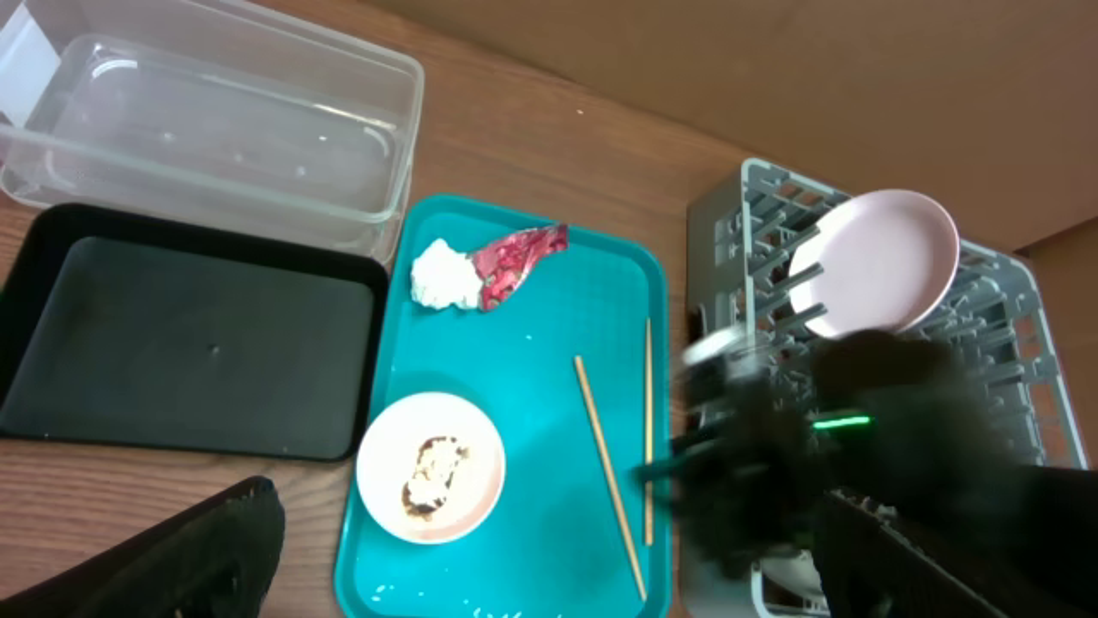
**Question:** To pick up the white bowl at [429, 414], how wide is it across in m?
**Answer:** Probably around 0.123m.

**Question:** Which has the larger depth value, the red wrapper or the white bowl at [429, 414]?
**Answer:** That would be the red wrapper.

